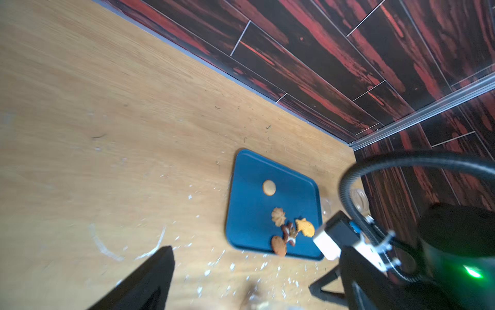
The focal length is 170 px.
How far should I advance the hand so its fingertips are level with the blue tray at [248, 214]?
Around 236 millimetres forward.

Measure the sideways offset of the blue tray at [248, 214] from the jaws.
Something like 11 millimetres left.

